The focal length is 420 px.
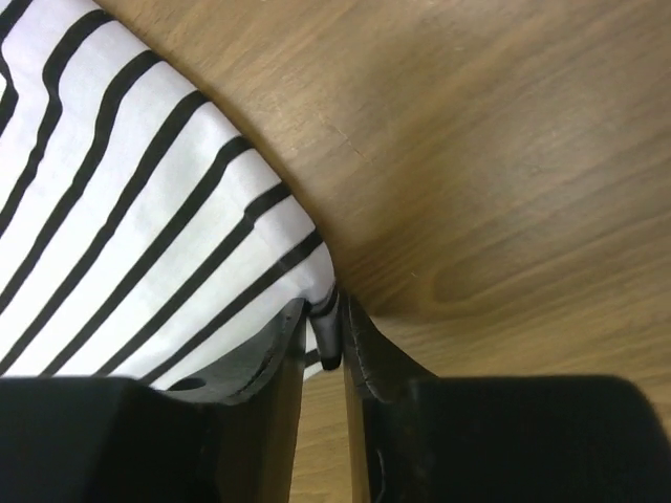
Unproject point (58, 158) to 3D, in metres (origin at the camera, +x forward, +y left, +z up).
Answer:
(0.151, 0.103, 0.035)

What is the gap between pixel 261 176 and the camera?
13.5cm

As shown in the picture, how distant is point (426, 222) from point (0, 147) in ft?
0.52

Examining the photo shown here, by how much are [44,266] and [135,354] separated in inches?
2.12

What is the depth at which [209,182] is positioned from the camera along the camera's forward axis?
0.460 feet

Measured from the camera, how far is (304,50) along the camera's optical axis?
12.0 cm

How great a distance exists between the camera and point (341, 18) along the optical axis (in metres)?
0.12

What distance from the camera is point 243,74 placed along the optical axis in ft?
0.42

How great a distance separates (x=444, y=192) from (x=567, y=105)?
0.04 meters

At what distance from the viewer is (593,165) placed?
117mm

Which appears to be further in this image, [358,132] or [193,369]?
[193,369]

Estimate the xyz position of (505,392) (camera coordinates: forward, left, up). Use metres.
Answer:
(0.033, -0.014, -0.011)

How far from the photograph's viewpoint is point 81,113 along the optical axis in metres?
0.14

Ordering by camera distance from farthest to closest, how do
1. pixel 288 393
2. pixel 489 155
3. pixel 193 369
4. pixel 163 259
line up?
pixel 193 369, pixel 163 259, pixel 489 155, pixel 288 393

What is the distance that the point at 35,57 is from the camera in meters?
0.13

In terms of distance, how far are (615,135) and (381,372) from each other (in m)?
0.09

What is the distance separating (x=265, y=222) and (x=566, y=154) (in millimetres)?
93

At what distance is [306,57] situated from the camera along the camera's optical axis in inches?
4.77

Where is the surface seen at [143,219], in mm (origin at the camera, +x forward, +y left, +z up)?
(153, 72, 13)

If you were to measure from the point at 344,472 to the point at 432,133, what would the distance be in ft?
0.51

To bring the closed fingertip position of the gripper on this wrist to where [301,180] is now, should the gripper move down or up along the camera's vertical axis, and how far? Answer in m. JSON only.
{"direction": "up", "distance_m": 0.044}

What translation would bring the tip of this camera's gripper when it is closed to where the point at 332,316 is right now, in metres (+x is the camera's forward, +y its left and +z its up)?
(0.002, -0.004, -0.004)

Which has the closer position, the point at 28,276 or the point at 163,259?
the point at 163,259

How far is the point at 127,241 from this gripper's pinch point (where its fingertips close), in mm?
80

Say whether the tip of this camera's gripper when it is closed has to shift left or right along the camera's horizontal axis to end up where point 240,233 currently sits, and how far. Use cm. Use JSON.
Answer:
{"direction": "left", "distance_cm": 2.9}

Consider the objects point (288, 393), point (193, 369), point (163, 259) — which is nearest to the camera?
point (288, 393)

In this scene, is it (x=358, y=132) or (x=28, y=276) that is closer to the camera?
(x=358, y=132)
